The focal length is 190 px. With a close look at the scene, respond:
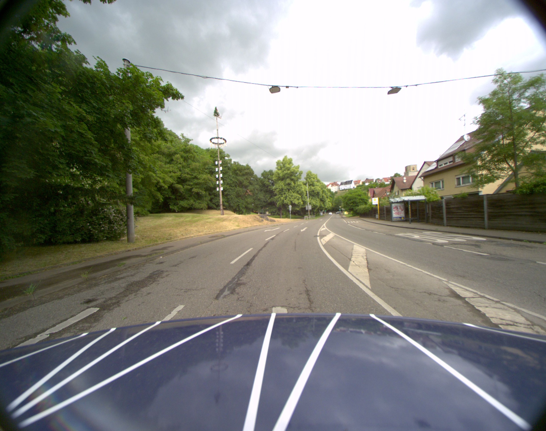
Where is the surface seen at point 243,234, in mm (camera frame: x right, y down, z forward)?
(-2660, 1458, 16808)

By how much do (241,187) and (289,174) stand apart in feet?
78.8

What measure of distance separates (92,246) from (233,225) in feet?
44.8

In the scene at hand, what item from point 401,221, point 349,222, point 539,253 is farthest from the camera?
point 349,222

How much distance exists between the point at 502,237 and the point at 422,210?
11.2 metres

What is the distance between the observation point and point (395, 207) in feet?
73.8

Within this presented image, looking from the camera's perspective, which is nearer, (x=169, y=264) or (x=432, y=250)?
(x=169, y=264)

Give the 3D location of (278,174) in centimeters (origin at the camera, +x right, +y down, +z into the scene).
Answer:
(113, -1020, 4516)

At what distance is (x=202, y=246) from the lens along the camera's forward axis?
10.8 m

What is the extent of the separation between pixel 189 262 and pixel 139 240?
260 inches

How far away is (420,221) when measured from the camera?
19844mm

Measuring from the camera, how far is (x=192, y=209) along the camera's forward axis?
139 ft

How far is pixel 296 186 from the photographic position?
44.5 metres

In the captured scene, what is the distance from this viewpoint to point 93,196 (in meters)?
7.71

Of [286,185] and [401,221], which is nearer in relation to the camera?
[401,221]

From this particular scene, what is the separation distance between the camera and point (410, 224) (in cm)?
1839

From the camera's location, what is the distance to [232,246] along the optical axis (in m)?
10.7

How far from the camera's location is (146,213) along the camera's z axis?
25.6 m

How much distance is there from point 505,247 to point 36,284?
15.8 meters

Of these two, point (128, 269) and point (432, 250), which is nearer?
point (128, 269)

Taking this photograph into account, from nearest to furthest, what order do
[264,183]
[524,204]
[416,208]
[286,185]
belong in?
[524,204]
[416,208]
[286,185]
[264,183]

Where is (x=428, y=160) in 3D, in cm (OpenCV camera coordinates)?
(3142, -1159, 3906)

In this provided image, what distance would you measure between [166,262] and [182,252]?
5.79ft
